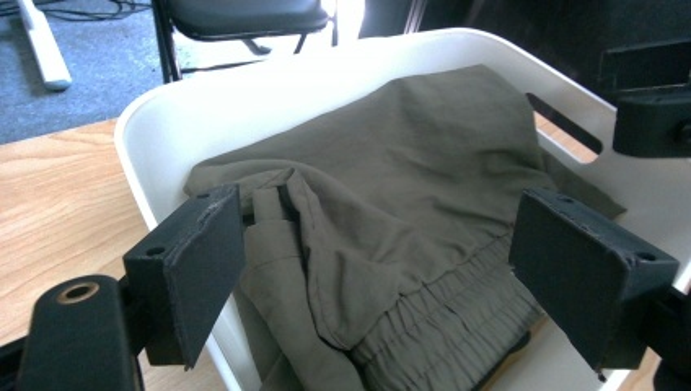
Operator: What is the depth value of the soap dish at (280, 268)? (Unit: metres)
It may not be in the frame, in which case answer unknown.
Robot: unknown
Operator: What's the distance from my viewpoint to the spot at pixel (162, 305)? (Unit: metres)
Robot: 0.065 metres.
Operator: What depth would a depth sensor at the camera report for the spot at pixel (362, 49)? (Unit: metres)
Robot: 0.230 metres.
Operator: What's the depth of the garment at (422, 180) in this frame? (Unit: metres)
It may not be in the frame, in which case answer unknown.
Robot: 0.259 metres.
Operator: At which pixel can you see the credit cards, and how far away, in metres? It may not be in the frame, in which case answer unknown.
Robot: unknown
